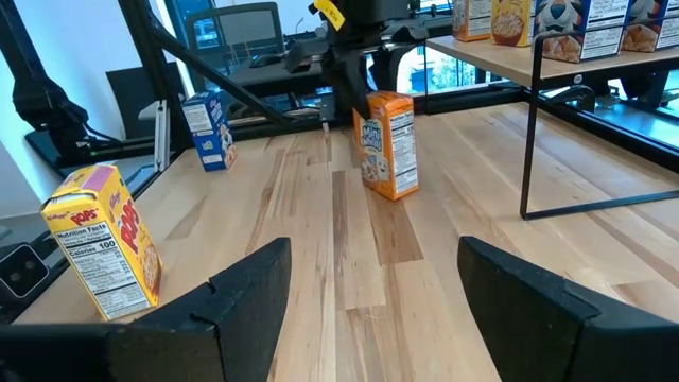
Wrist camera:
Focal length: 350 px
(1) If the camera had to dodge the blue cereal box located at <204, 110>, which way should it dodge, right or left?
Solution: Right.
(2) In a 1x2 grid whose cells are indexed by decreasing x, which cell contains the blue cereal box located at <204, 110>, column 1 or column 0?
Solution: Column 1.
